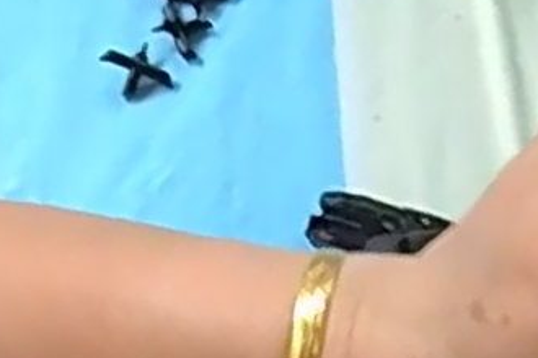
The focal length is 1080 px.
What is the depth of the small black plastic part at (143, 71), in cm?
39.7
